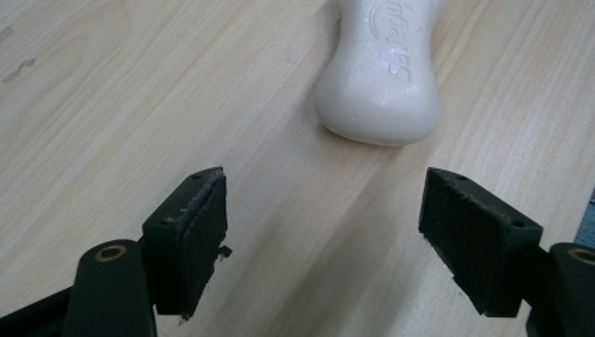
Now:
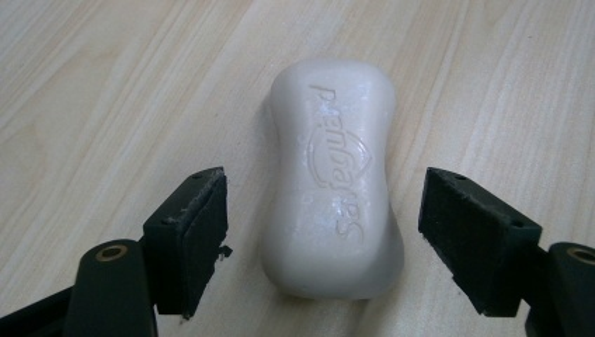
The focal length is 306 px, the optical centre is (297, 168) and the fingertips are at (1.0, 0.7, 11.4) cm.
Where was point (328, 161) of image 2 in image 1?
[386, 22]
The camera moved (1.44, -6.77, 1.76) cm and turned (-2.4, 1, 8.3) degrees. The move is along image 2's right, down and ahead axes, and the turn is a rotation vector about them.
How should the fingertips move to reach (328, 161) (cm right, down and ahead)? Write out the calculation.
Same point in image 1: (386, 22)
Lens distortion: small
With the camera's turn undone = (386, 22) rotated by (2.4, -1, -8.3) degrees = (359, -5)
Shift in y = -5 - 161 = -166 px
Pixels from centre = -5 - 168 = -173 px
Depth = (focal length * move down - pixels from centre * move ahead) / shift = (306 * (-6.77) - (-173) * 1.76) / (-166) = (-2071.62 - (-304.48)) / (-166) = -1767.14 / (-166) = 10.6 cm
Right of the camera = (x - centre x) * depth / focal length = (328 - 297) * 10.6 / 306 = 1.1 cm
Down from the camera = (y - centre y) * depth / focal length = (161 - 168) * 10.6 / 306 = -0.2 cm
From the fingertips = (right, down, depth) - fingertips = (1.1, -0.2, 10.6) - (1.0, 0.7, 11.4) = (0.1, -0.9, -0.8) cm
Between the fingers? maybe
